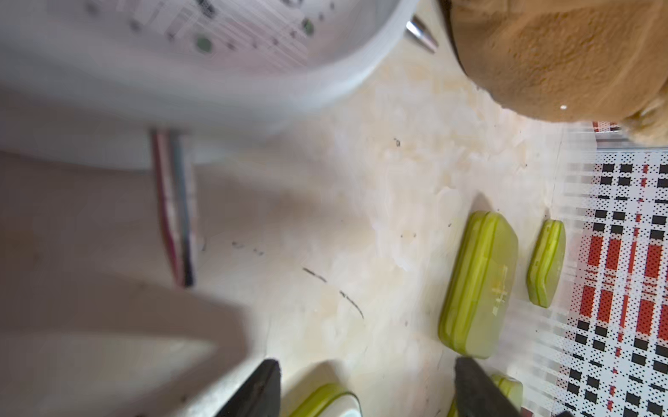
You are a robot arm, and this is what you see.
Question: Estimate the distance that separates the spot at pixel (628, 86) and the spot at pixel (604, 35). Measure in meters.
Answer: 0.030 m

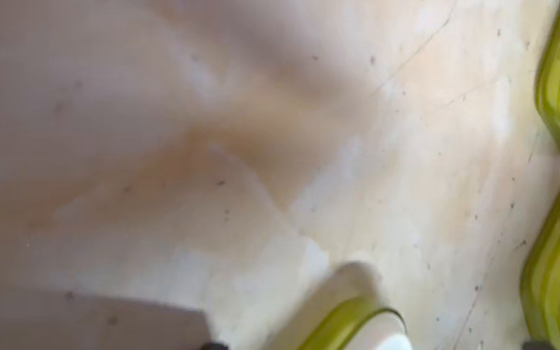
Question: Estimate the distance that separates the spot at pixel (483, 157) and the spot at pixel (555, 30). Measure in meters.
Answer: 0.069 m

